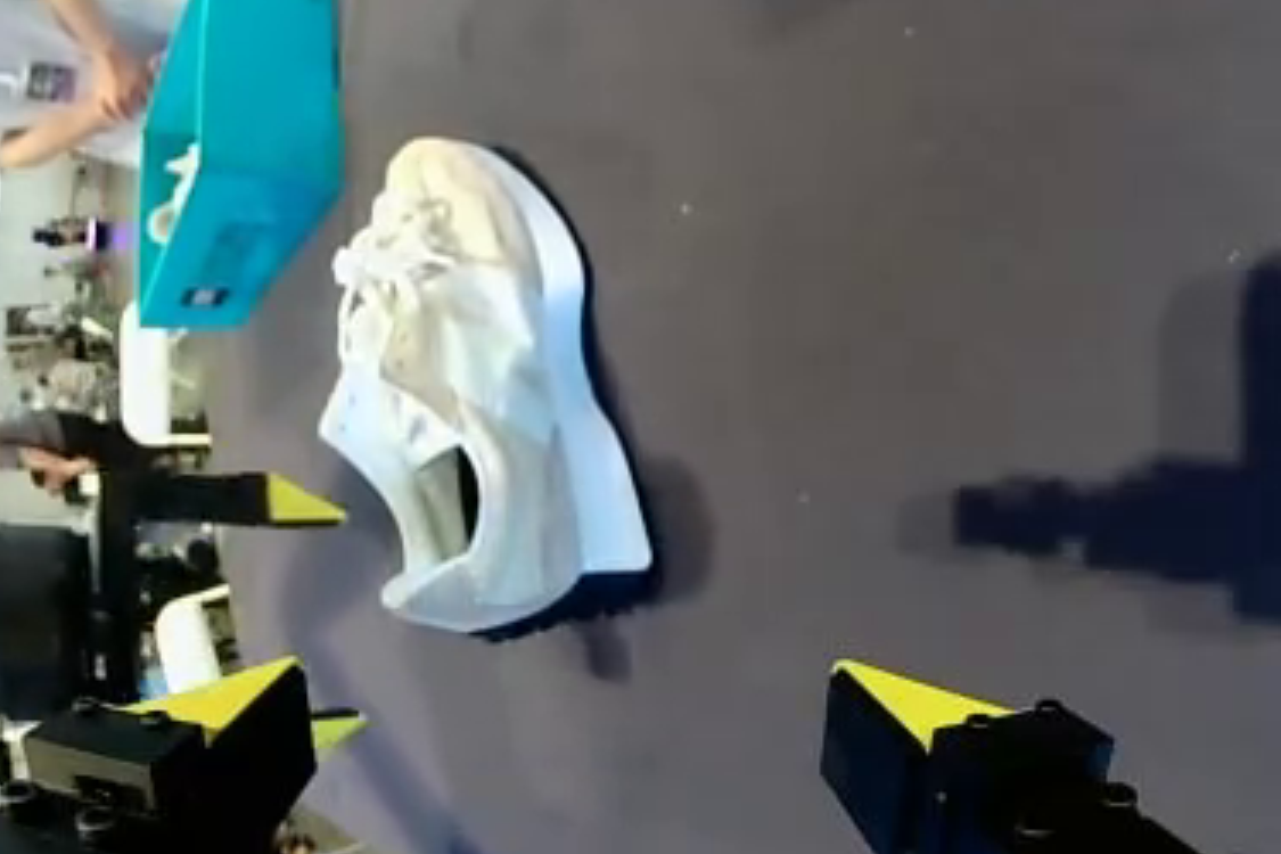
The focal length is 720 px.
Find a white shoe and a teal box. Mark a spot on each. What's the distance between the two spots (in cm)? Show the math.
White shoe: at (466, 411), depth ≈ 30.8 cm
Teal box: at (244, 93), depth ≈ 54.4 cm
Gap in the image plane ≈ 37.2 cm
Depth gap = 54.4 − 30.8 = 23.6 cm
Distance = √(gap in the image plane² + depth gap²) = √(37.2² + 23.6²) = 44.1 cm
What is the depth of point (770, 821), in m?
0.294
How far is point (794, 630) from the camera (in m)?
0.286
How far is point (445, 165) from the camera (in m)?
0.380
